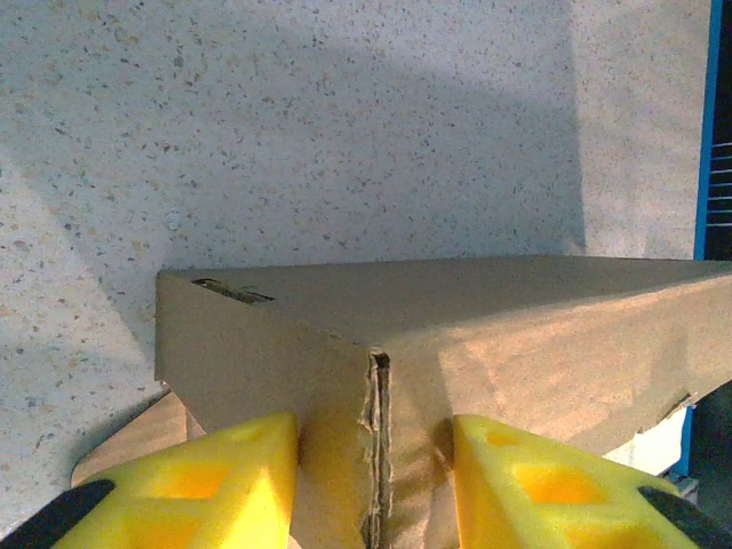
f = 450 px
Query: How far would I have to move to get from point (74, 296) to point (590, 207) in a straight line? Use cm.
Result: 41.4
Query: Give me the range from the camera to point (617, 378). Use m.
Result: 0.139
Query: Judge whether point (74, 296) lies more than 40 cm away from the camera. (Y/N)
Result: N
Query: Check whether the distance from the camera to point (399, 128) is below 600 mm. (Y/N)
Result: Y
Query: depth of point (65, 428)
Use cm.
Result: 18.2
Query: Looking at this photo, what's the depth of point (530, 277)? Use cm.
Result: 18.4
